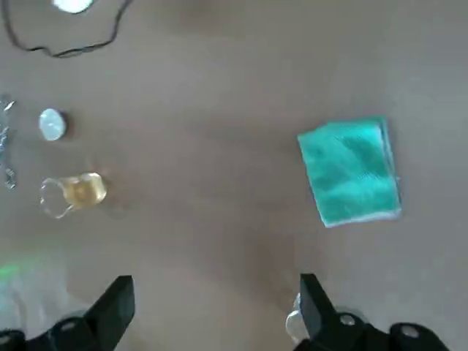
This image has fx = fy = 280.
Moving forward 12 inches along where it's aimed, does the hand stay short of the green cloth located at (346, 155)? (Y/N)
N.
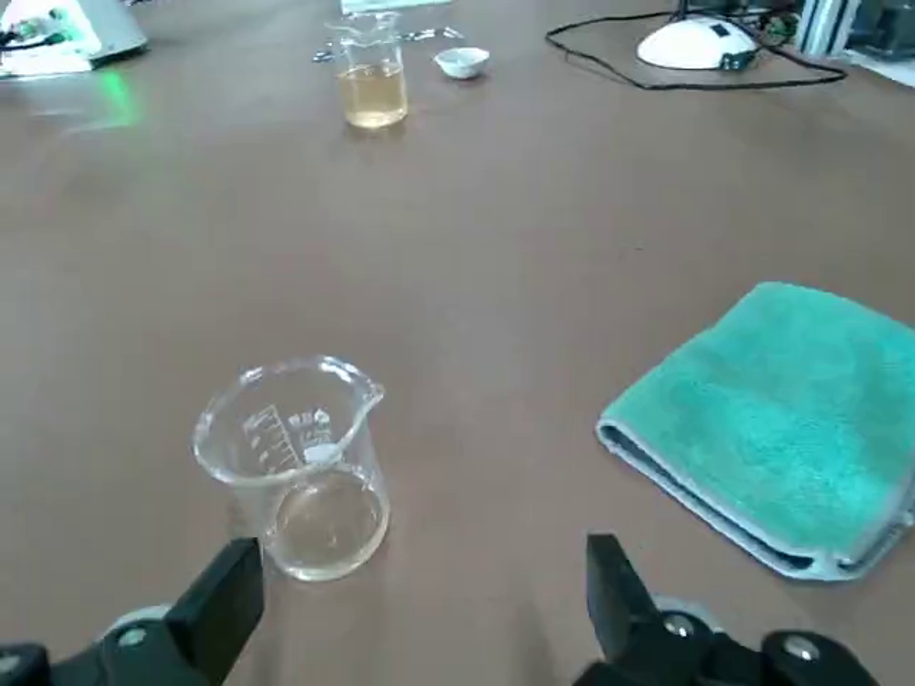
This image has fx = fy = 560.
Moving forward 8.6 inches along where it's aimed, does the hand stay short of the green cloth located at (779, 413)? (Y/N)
N.
